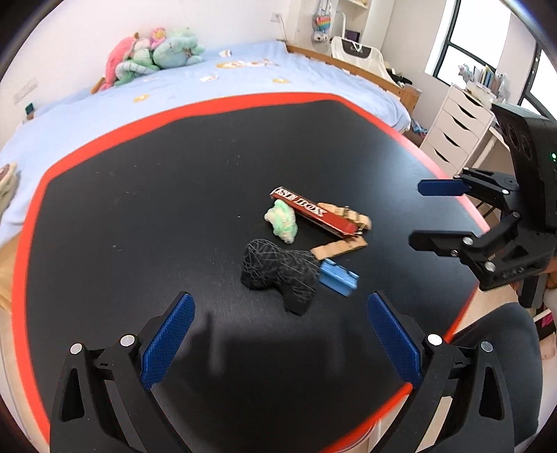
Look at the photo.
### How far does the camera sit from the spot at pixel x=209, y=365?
Around 12 centimeters.

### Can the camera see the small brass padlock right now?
No

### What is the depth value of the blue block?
I'd estimate 16 centimeters.

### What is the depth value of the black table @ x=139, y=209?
19 centimeters.

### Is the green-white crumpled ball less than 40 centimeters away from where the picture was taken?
Yes

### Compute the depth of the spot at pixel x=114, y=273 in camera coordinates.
Around 15 centimeters.

